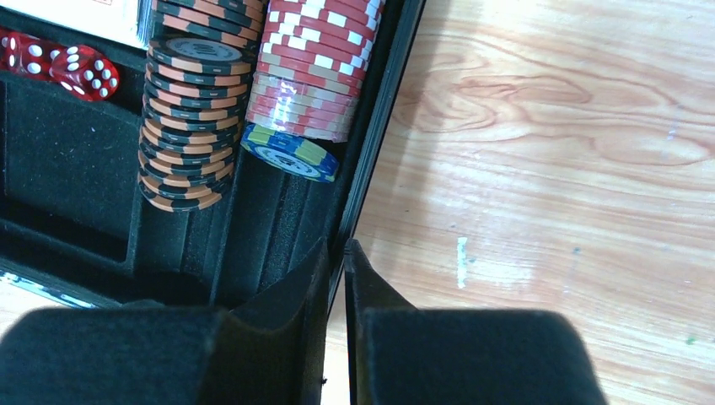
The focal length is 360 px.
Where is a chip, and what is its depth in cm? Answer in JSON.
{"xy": [289, 152], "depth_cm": 12.8}
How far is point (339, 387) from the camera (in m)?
0.061
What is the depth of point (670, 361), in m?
0.168
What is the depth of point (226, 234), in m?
0.176
